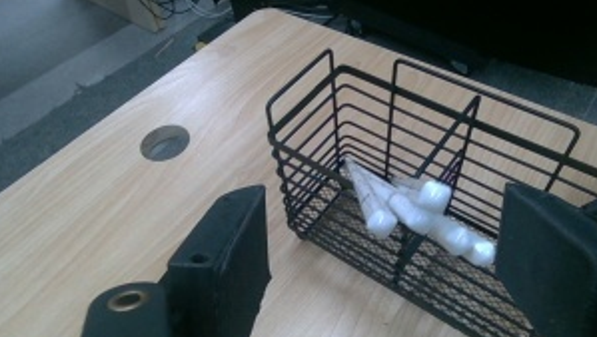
Camera-wise, pixel (x=148, y=20) or pixel (x=284, y=18), which is closer? Tell me briefly.
Measured from the camera, the closer of pixel (x=148, y=20) and pixel (x=284, y=18) is pixel (x=284, y=18).

Camera-wise, pixel (x=46, y=28) or pixel (x=230, y=96), which is closer? Tell me briefly.
Measured from the camera, the closer of pixel (x=46, y=28) and pixel (x=230, y=96) is pixel (x=230, y=96).

Camera-wise, pixel (x=424, y=126) or pixel (x=514, y=84), which is closer? Tell me briefly.
Measured from the camera, the closer of pixel (x=424, y=126) and pixel (x=514, y=84) is pixel (x=424, y=126).

